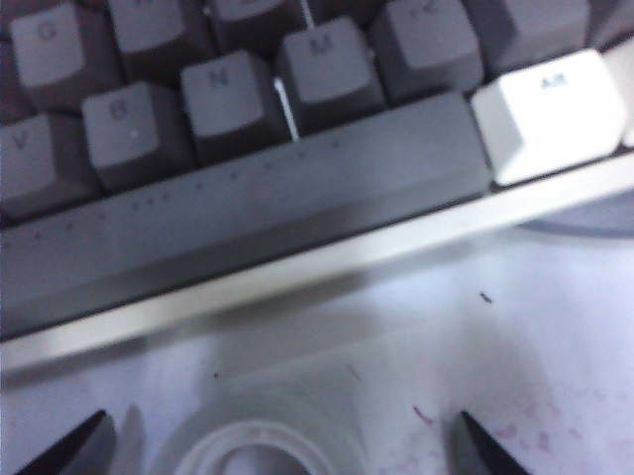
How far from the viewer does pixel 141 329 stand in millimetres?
85

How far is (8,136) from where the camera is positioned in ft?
0.258

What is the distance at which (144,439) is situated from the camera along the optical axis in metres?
0.104

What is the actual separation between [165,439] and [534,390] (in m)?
0.083

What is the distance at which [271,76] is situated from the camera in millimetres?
87

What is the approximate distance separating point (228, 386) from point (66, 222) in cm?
5.1

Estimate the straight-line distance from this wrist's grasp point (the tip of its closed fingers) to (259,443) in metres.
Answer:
0.012

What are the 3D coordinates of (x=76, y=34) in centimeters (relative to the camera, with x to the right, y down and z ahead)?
(-4.4, -3.7, 8.1)

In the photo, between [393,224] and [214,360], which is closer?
[393,224]

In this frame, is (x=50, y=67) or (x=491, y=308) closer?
(x=50, y=67)

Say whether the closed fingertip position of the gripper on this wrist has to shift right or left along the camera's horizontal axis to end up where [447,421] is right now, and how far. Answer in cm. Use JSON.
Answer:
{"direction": "right", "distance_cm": 3.6}

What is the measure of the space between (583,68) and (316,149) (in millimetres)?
46

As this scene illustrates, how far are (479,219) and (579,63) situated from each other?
3.0cm

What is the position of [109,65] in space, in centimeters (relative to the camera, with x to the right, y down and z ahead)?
(-4.0, -3.2, 8.4)

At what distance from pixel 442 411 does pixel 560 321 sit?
0.033 m

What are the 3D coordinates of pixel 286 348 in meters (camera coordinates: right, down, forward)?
(-0.009, 0.026, 0.105)

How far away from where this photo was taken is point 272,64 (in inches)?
3.49

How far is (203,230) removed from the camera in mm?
76

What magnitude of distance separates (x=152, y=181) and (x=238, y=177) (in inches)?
0.80

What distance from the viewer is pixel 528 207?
0.271 ft

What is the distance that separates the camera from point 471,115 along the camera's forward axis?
3.22 inches

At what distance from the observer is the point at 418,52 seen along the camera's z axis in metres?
0.074

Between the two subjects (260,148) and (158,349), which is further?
(158,349)

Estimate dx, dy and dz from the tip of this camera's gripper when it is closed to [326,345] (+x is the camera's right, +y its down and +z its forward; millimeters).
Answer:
(9, -13, 9)
